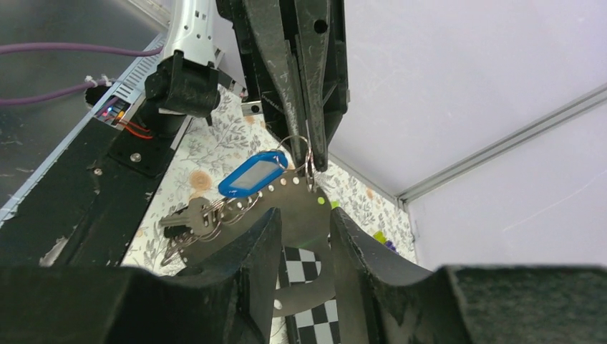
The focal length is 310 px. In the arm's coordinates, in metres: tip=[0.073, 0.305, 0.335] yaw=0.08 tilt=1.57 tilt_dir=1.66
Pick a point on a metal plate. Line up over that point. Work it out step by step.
Metal plate: at (304, 211)
Going straight down, the gripper lands at: (115, 336)
Gap right in the image ≈ 0.010 m
Gap up in the image ≈ 0.012 m
Image right, in the arm's axes = (cos(yaw), sin(yaw)) = (cos(0.08), sin(0.08)) = (0.997, 0.080)
Image up, in the arm's axes = (-sin(yaw), cos(yaw)) = (-0.080, 0.997)
Move = gap right × image right + gap up × image up = 0.010 × (0.997, 0.080) + 0.012 × (-0.080, 0.997) = (0.009, 0.013) m
Target = tip + move = (0.073, 0.305) + (0.009, 0.013) = (0.082, 0.318) m
Distance to move = √(0.009² + 0.013²) = 0.016 m
Lined up to begin with (within 0.02 m)? 0.016 < 0.02, so yes
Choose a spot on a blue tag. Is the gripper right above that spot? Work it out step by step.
Blue tag: at (260, 170)
Going straight down, the gripper lands at: (115, 336)
Gap right in the image ≈ -0.022 m, ignoring height (the point only appears right of the landing spot because of the viewpoint)
Gap up in the image ≈ 0.021 m
Image right, in the arm's axes = (cos(yaw), sin(yaw)) = (cos(0.08), sin(0.08)) = (0.997, 0.080)
Image up, in the arm's axes = (-sin(yaw), cos(yaw)) = (-0.080, 0.997)
Move = gap right × image right + gap up × image up = -0.022 × (0.997, 0.080) + 0.021 × (-0.080, 0.997) = (-0.024, 0.019) m
Target = tip + move = (0.073, 0.305) + (-0.024, 0.019) = (0.049, 0.324) m
Distance to move = √((-0.024)² + 0.019²) = 0.031 m
Lined up (within 0.02 m)? 0.031 ≥ 0.02, so no
